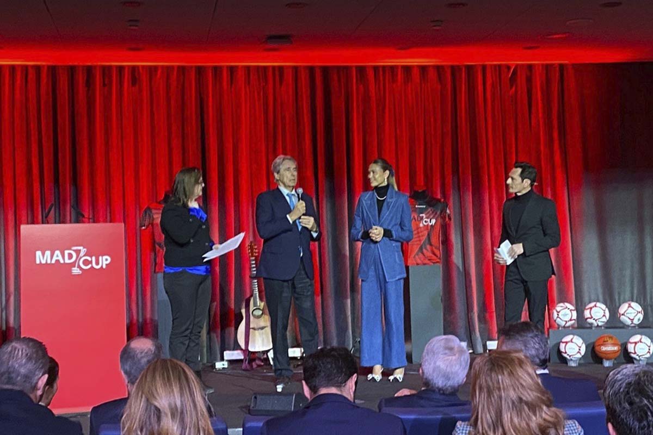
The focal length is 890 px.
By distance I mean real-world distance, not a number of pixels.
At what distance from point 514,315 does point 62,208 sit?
4151 mm

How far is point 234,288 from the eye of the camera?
8.23m

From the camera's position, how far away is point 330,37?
7535 mm

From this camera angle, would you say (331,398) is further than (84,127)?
No

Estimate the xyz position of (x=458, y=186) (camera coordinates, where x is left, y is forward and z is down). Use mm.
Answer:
(-1295, 8703, -302)

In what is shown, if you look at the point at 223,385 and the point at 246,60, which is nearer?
the point at 223,385

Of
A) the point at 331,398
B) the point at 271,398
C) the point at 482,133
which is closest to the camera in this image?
the point at 331,398

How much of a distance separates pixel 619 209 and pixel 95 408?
6.98 meters

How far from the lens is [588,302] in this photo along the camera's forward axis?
28.8 feet

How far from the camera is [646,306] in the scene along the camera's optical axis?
346 inches

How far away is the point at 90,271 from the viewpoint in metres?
5.60

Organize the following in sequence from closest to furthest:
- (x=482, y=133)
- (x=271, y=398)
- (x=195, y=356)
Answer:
(x=271, y=398), (x=195, y=356), (x=482, y=133)

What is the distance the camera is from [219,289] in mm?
8180

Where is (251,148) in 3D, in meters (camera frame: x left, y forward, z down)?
(0.71, 8.37, -0.65)

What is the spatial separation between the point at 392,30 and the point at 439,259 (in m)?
1.99

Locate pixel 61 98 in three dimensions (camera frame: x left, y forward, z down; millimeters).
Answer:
(2411, 8078, -1088)

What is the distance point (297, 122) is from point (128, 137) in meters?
1.59

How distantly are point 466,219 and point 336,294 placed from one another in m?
1.45

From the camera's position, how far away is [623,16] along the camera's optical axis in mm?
6953

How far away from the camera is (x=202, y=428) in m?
2.20

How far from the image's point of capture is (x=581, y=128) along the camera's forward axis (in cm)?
883

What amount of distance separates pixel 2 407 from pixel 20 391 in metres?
0.10

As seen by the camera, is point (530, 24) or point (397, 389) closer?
point (397, 389)
